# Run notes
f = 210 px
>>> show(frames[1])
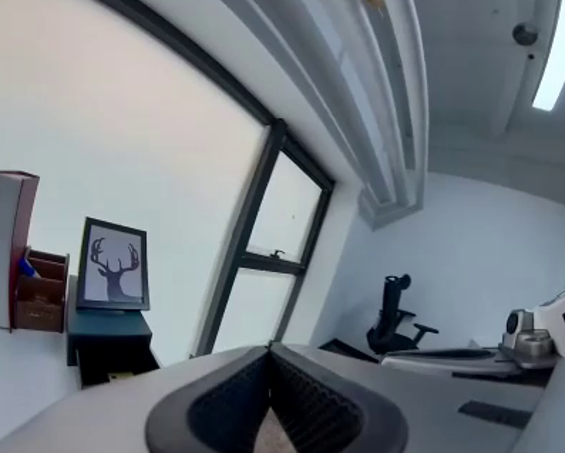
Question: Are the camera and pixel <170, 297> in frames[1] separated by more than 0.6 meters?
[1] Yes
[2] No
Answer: [1] Yes

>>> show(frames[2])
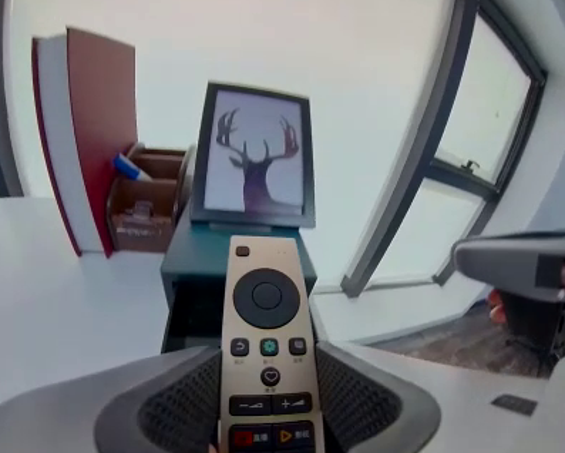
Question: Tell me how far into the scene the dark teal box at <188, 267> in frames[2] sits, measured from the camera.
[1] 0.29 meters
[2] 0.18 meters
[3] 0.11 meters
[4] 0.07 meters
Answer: [2] 0.18 meters

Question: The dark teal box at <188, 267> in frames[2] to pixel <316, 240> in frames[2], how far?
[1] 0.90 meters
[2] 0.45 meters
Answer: [1] 0.90 meters

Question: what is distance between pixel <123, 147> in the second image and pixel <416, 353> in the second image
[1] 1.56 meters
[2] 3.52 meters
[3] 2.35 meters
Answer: [1] 1.56 meters

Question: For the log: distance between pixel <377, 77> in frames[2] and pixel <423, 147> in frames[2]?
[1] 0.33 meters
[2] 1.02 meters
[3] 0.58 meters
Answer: [1] 0.33 meters

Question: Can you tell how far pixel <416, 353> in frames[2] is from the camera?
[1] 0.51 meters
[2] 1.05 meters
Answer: [2] 1.05 meters

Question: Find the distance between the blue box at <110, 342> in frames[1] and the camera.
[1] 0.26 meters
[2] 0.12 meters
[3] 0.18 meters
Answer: [1] 0.26 meters

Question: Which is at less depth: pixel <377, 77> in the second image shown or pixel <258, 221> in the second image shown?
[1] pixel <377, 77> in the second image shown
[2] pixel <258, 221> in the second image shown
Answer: [2] pixel <258, 221> in the second image shown

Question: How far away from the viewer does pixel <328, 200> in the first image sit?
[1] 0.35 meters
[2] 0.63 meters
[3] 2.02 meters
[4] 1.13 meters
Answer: [3] 2.02 meters

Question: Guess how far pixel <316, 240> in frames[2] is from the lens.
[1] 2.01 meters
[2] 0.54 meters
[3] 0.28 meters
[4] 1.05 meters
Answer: [4] 1.05 meters

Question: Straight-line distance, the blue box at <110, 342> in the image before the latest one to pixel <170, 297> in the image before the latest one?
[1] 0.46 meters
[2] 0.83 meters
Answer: [2] 0.83 meters

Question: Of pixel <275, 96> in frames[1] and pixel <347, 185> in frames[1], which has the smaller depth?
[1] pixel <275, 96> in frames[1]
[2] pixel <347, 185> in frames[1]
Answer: [1] pixel <275, 96> in frames[1]

